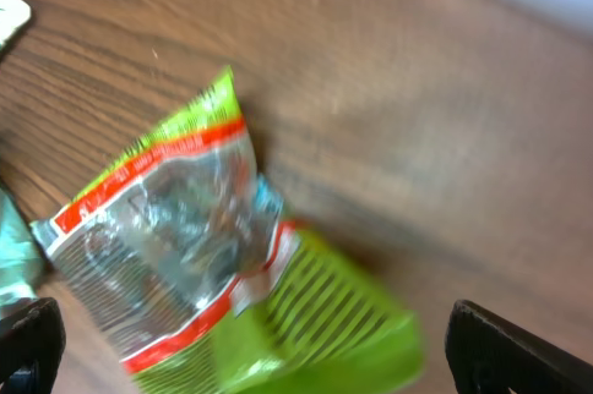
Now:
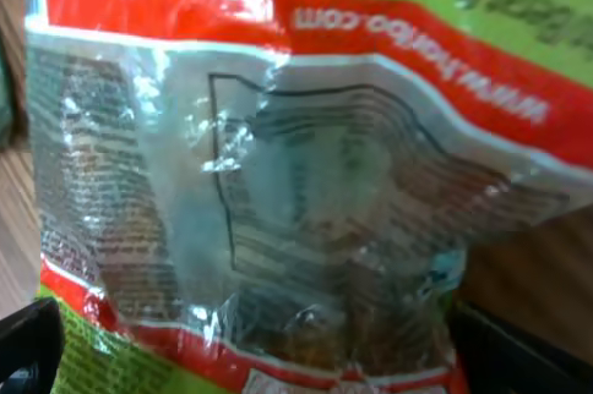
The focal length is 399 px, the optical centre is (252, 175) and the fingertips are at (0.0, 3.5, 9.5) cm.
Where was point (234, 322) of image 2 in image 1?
[215, 283]
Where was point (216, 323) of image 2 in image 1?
[210, 293]
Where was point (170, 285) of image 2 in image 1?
[180, 296]
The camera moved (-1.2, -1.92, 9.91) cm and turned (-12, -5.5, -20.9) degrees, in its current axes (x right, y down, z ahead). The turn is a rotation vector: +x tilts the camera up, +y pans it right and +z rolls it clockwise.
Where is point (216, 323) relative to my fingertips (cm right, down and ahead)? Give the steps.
Match in image 1: (210, 293)
Lens distortion: small
With the camera's turn undone = (210, 293) rotated by (12, 5.5, 20.9) degrees = (226, 193)
Shift in y = 193 - 323 = -130 px
Pixels from centre = 193 - 175 = 18 px
Depth = (focal length × move down - pixels from centre × move ahead) / shift = (399 × (-1.92) - 18 × 9.91) / (-130) = (-766.08 - 178.38) / (-130) = -944.46 / (-130) = 7.3 cm
Right of the camera = (x - centre x) × depth / focal length = (216 - 252) × 7.3 / 399 = -0.7 cm
Down from the camera = (y - centre y) × depth / focal length = (323 - 175) × 7.3 / 399 = 2.7 cm
Offset = (right, down, depth) - fingertips = (-0.7, 2.7, 7.3) - (0.0, 3.5, 9.5) = (-0.7, -0.8, -2.2) cm
Would the fingertips close on that exact spot? maybe
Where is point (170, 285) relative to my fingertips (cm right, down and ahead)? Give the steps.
Match in image 1: (180, 296)
Lens distortion: small
With the camera's turn undone = (180, 296) rotated by (12, 5.5, 20.9) degrees = (198, 185)
Shift in y = 185 - 285 = -100 px
Pixels from centre = 185 - 175 = 10 px
Depth = (focal length × move down - pixels from centre × move ahead) / shift = (399 × (-1.92) - 10 × 9.91) / (-100) = (-766.08 - 99.1) / (-100) = -865.18 / (-100) = 8.7 cm
Right of the camera = (x - centre x) × depth / focal length = (170 - 252) × 8.7 / 399 = -1.8 cm
Down from the camera = (y - centre y) × depth / focal length = (285 - 175) × 8.7 / 399 = 2.4 cm
Offset = (right, down, depth) - fingertips = (-1.8, 2.4, 8.7) - (0.0, 3.5, 9.5) = (-1.8, -1.1, -0.8) cm
Would the fingertips close on that exact spot? maybe
